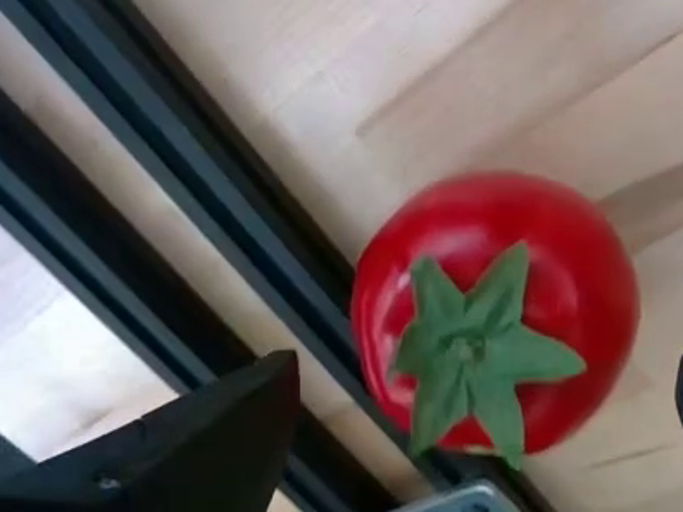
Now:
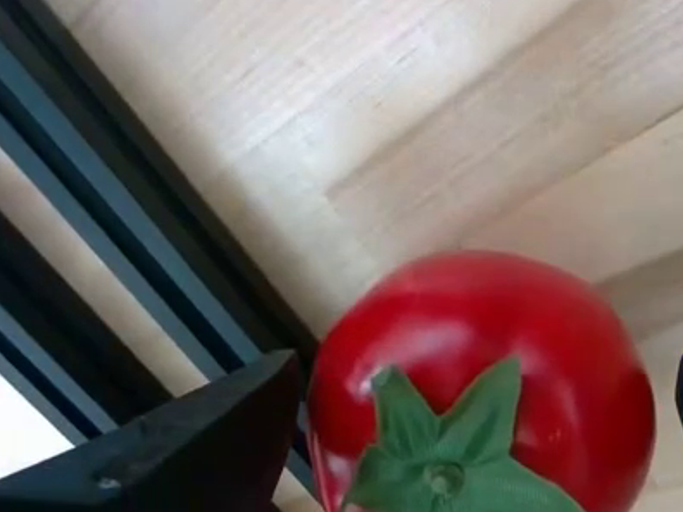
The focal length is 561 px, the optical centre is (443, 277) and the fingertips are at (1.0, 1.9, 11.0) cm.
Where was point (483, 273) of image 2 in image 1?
[495, 187]
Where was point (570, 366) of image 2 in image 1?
[569, 257]
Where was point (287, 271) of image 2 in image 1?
[324, 203]
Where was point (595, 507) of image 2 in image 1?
[592, 365]
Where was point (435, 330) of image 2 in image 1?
[458, 232]
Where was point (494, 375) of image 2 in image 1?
[507, 263]
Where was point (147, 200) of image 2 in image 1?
[205, 142]
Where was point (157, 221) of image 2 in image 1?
[215, 160]
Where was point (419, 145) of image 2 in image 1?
[435, 86]
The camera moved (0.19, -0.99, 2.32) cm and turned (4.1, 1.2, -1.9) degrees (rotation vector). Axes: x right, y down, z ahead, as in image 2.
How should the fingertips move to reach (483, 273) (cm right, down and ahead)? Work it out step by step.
Match in image 1: (495, 187)
Lens distortion: small
Without the rotation = (495, 187) rotated by (-4.1, -1.2, 1.9) degrees = (485, 229)
Parallax in y = 229 - 273 = -44 px
Pixels from centre = 229 - 277 = -48 px
Depth = (focal length · move down - pixels from centre · move ahead) / parallax = (561 · (-0.99) - (-48) · 2.32) / (-44) = (-555.39 - (-111.36)) / (-44) = -444.03 / (-44) = 10.1 cm
Right of the camera = (x - centre x) · depth / focal length = (483 - 443) · 10.1 / 561 = 0.7 cm
Down from the camera = (y - centre y) · depth / focal length = (273 - 277) · 10.1 / 561 = -0.1 cm
Offset = (right, down, depth) - fingertips = (0.7, -0.1, 10.1) - (1.0, 1.9, 11.0) = (-0.3, -2.0, -0.9) cm
Between the fingers? no
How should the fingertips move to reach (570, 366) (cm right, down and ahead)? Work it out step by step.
Match in image 1: (569, 257)
Lens distortion: small
Without the rotation = (569, 257) rotated by (-4.1, -1.2, 1.9) degrees = (557, 301)
Parallax in y = 301 - 366 = -65 px
Pixels from centre = 301 - 277 = 24 px
Depth = (focal length · move down - pixels from centre · move ahead) / parallax = (561 · (-0.99) - 24 · 2.32) / (-65) = (-555.39 - 55.68) / (-65) = -611.07 / (-65) = 9.4 cm
Right of the camera = (x - centre x) · depth / focal length = (570 - 443) · 9.4 / 561 = 2.1 cm
Down from the camera = (y - centre y) · depth / focal length = (366 - 277) · 9.4 / 561 = 1.5 cm
Offset = (right, down, depth) - fingertips = (2.1, 1.5, 9.4) - (1.0, 1.9, 11.0) = (1.1, -0.4, -1.6) cm
Between the fingers? yes
